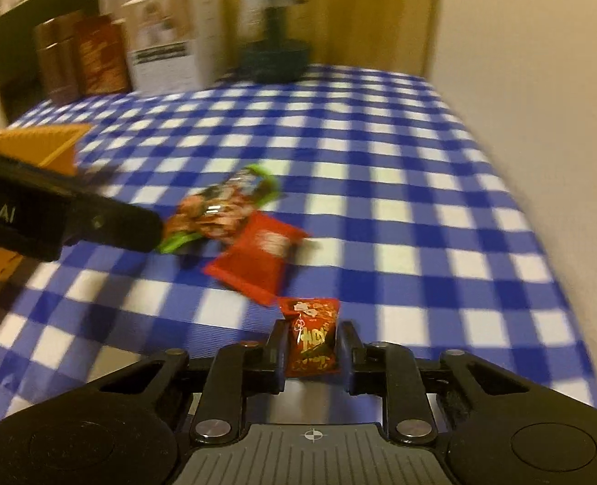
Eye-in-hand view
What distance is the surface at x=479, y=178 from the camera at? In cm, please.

31.2 centimetres

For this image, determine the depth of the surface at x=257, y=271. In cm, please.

20.7 centimetres

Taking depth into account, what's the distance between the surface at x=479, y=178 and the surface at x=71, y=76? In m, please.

0.744 metres

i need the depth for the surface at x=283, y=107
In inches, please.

17.6 inches

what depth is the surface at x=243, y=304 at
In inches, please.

8.1 inches

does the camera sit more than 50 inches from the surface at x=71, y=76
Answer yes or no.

no

